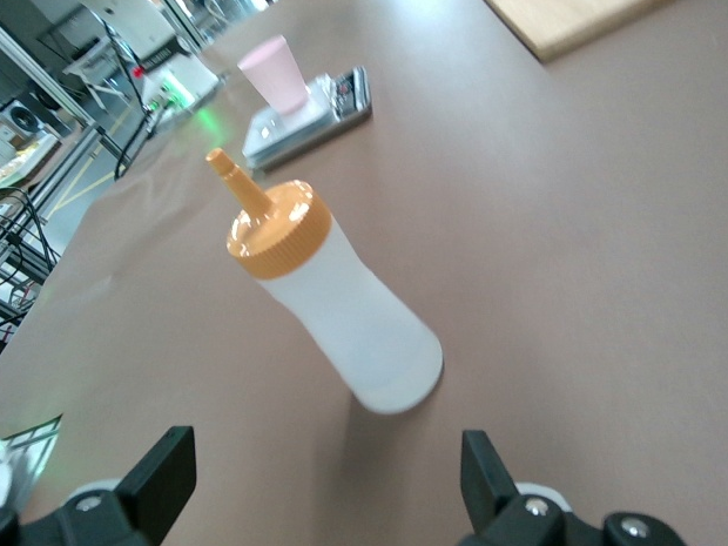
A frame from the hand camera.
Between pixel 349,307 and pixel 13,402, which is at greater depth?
pixel 13,402
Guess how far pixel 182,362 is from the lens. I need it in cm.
45.5
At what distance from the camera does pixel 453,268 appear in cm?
36.1
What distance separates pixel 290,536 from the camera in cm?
27.8
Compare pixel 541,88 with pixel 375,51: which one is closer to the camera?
pixel 541,88
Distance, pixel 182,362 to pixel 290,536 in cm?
23.5
